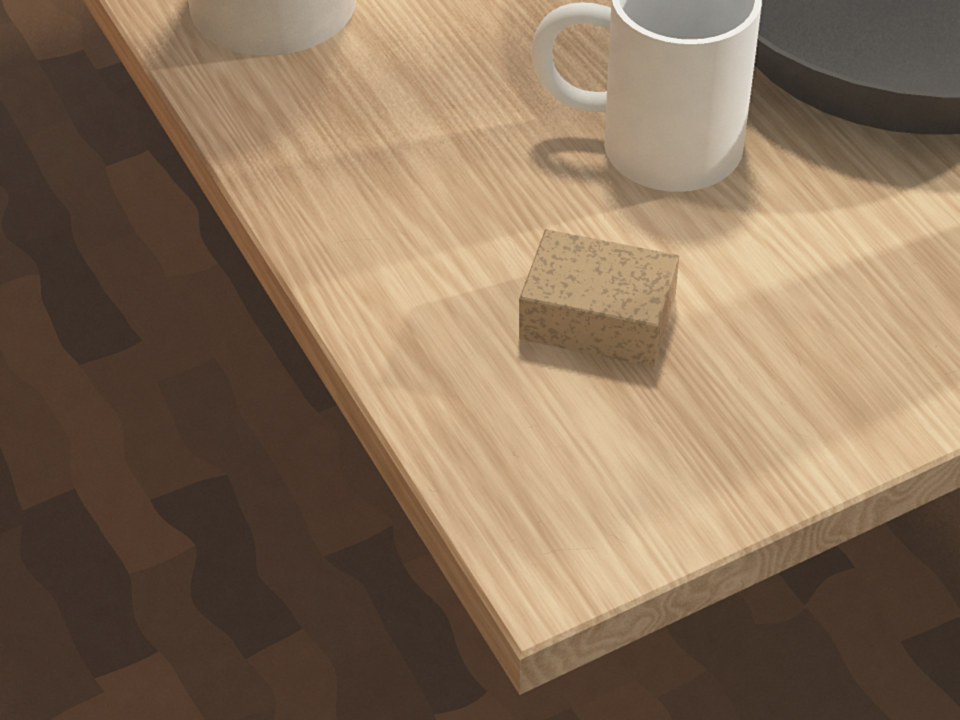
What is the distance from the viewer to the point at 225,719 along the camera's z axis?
158.3 centimetres

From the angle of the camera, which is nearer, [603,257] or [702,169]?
[603,257]

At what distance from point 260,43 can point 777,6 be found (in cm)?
26.9

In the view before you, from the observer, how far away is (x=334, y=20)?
987 mm

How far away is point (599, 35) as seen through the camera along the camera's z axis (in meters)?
0.99

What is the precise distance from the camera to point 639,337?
2.721ft

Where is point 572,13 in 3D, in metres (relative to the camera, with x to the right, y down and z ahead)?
(0.043, -0.160, 0.882)

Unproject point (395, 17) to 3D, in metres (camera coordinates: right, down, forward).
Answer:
(-0.044, -0.179, 1.003)

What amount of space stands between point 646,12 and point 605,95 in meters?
0.04

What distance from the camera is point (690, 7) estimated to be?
912 mm

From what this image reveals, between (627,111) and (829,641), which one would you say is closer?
(627,111)

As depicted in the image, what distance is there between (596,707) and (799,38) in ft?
2.49

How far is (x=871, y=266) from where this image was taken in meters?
0.88

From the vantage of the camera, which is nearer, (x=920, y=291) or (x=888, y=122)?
(x=920, y=291)

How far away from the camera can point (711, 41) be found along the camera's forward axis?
0.85 metres

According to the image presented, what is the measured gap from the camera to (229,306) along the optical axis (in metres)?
1.89

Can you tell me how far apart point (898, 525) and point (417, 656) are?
44.6 cm
